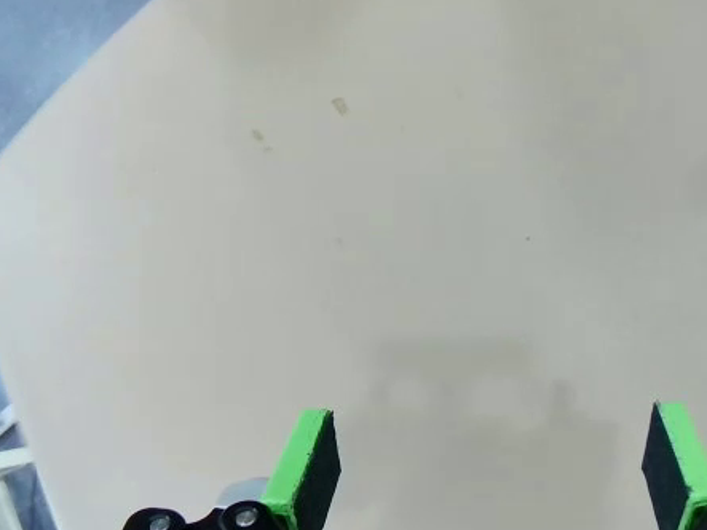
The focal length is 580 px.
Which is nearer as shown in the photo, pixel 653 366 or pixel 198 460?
pixel 653 366

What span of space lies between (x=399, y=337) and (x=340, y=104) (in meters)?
0.144

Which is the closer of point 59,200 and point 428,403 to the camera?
point 428,403

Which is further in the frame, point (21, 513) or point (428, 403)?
point (21, 513)

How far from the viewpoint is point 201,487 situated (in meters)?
0.357

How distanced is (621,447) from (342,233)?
0.648 ft

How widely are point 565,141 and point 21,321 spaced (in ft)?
1.411

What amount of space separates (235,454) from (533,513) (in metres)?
0.184

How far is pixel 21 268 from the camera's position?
0.431 m

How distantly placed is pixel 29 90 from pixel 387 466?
1.947 meters

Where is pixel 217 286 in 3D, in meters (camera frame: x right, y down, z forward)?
(-0.087, 0.014, 0.362)

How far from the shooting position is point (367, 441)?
1.055ft

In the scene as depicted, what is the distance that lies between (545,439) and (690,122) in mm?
191

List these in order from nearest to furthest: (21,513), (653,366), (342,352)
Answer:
(653,366) → (342,352) → (21,513)

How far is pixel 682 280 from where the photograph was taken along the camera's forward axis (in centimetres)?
26.8

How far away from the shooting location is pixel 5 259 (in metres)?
0.439

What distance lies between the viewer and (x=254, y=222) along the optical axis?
14.02 inches

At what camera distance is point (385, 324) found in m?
0.323

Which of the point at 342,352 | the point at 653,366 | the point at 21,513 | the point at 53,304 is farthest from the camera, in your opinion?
the point at 21,513

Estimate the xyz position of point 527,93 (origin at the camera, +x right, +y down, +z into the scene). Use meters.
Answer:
(0.097, -0.096, 0.304)

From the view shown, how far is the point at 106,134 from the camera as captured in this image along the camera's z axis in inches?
16.06

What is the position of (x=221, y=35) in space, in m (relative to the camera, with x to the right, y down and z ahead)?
(-0.096, -0.160, 0.379)

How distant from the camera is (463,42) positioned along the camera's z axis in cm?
31.9
